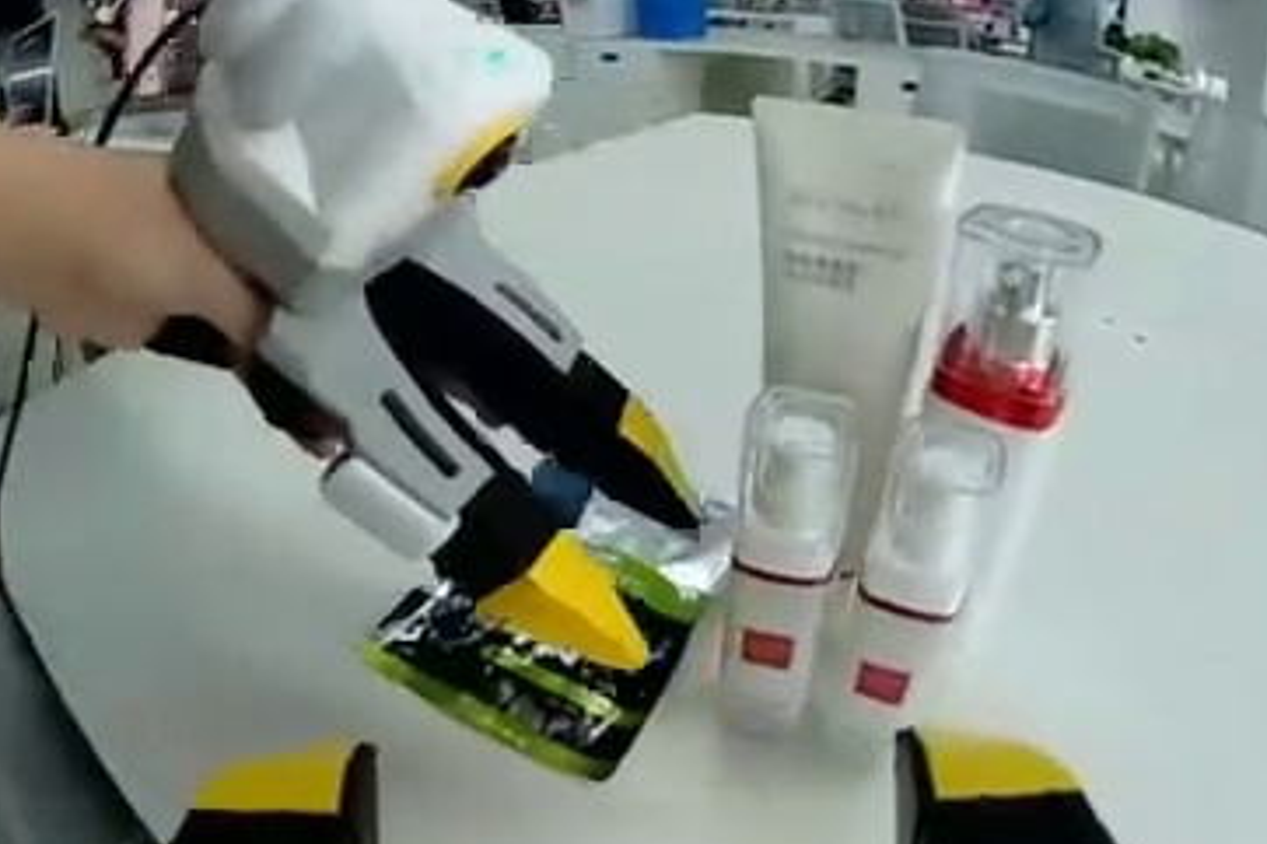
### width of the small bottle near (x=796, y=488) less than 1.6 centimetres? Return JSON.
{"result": false}

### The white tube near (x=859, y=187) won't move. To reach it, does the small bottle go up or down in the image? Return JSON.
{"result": "up"}

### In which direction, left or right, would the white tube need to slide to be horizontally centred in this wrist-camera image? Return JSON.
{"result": "left"}

